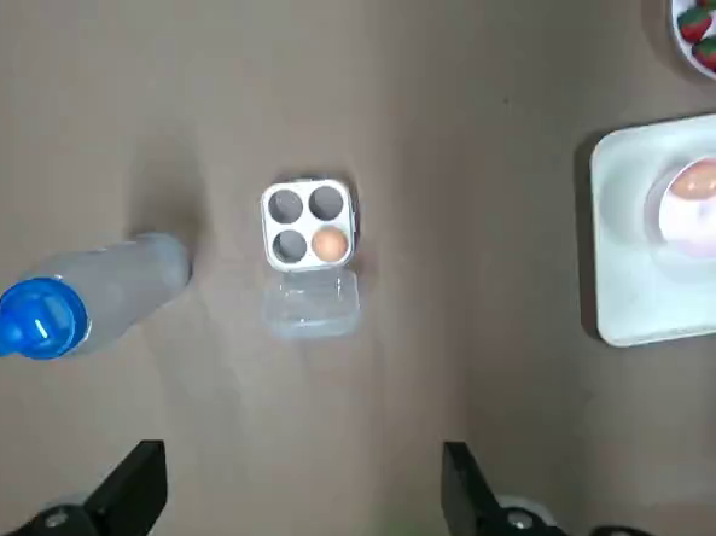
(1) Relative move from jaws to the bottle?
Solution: 0.194 m to the left; 0.019 m up; 0.206 m forward
